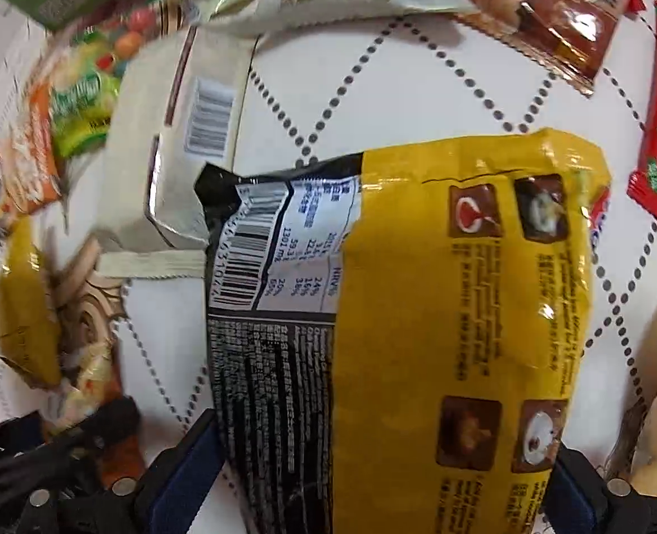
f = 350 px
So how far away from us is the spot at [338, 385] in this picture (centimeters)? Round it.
8 centimeters or so.
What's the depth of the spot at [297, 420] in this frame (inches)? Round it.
Looks like 3 inches.
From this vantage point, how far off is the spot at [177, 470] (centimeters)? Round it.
Roughly 7 centimeters.
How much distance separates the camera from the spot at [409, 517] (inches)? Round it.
That's 3 inches.
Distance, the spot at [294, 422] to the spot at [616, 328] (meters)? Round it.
Best guess: 0.12 meters.
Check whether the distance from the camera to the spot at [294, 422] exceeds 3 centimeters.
yes
